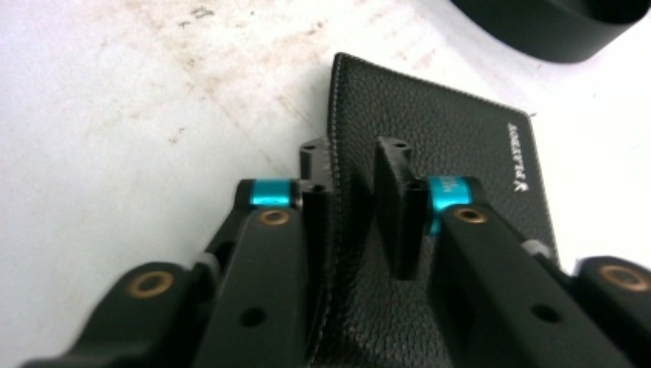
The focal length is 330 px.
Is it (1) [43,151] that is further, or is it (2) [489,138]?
(2) [489,138]

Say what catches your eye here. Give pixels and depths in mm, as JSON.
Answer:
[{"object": "wallet", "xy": [436, 146], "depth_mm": 124}]

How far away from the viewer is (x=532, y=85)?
7.33 inches

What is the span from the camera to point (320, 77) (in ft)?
0.462

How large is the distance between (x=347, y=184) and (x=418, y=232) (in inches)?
1.12

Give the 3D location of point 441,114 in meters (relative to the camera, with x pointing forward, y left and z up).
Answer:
(0.134, -0.047, 0.028)

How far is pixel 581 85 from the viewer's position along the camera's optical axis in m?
0.202

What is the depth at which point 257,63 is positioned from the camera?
0.134 meters

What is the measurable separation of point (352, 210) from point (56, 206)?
0.085 m

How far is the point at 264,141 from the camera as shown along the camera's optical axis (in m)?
0.121

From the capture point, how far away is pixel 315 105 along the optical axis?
0.135 metres

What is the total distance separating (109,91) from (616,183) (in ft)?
0.776

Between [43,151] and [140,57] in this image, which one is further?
[140,57]

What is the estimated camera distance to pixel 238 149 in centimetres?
11.7

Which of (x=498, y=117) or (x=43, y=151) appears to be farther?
(x=498, y=117)

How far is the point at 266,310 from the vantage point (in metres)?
0.050

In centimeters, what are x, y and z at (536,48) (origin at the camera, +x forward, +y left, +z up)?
(19.1, -12.2, 7.8)

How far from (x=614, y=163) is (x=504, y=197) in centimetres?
10.7
